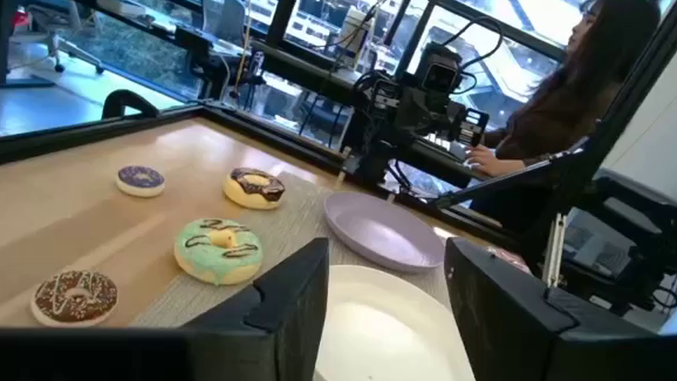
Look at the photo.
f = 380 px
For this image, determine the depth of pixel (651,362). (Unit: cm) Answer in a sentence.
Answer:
Pixel (651,362) appears at a camera distance of 4 cm.
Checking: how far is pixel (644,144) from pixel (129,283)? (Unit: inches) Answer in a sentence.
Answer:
The actual distance between pixel (644,144) and pixel (129,283) is close to 43 in.
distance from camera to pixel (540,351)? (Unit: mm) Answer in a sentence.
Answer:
The range from the camera to pixel (540,351) is 61 mm.
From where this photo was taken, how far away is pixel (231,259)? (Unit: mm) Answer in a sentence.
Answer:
From the viewpoint of this photo, pixel (231,259) is 355 mm away.
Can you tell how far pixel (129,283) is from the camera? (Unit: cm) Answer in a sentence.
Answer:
Seen from the camera, pixel (129,283) lies at a depth of 32 cm.
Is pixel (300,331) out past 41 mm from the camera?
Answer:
yes
